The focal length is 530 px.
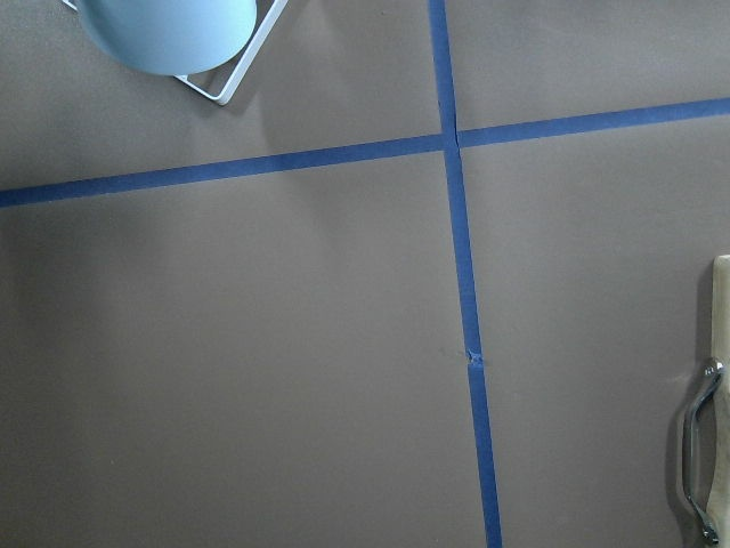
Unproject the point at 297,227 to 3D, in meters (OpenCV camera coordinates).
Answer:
(-0.042, -0.030, 0.323)

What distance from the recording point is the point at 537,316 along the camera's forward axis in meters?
0.326

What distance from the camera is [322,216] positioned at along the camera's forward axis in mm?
322

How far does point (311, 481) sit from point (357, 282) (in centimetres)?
13.0

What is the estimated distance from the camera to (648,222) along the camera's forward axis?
1.047ft

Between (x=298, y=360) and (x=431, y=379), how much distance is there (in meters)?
0.084

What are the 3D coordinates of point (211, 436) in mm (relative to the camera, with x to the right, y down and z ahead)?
(-98, 101, 336)

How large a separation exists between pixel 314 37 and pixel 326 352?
0.189m

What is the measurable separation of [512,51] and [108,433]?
0.341 meters

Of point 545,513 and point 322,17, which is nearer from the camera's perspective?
point 322,17

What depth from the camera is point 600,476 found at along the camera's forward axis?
334 mm

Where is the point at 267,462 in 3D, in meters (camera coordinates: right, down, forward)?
(-0.062, 0.118, 0.337)

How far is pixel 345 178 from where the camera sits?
32.0 cm

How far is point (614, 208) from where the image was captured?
12.55 inches

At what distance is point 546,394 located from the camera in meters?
0.330

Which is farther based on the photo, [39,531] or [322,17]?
[39,531]

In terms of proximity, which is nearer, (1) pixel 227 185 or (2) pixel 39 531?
(1) pixel 227 185

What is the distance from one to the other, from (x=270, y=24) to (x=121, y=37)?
0.386ft

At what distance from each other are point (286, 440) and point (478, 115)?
0.231m

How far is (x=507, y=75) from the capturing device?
12.32 inches

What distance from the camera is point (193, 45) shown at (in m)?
0.221
